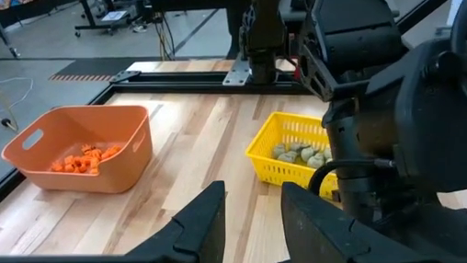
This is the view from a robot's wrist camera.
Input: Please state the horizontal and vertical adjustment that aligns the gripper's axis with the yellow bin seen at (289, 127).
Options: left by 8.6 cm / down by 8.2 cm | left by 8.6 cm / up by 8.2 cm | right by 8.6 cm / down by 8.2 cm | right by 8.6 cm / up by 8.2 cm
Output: right by 8.6 cm / down by 8.2 cm
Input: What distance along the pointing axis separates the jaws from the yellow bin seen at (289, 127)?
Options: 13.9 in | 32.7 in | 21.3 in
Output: 13.9 in
